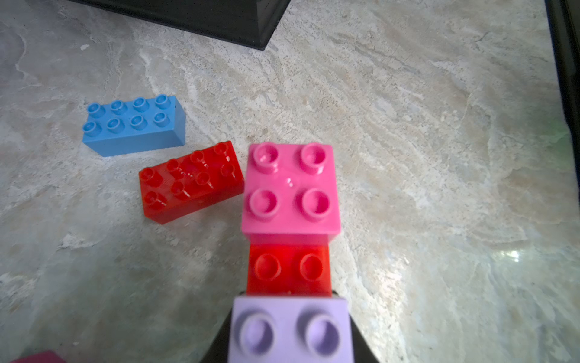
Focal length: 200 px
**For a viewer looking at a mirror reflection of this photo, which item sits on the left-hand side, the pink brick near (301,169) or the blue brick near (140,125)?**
the pink brick

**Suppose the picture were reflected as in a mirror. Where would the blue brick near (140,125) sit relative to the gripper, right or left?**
right

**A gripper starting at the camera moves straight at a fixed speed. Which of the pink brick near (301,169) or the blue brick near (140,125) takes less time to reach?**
the pink brick

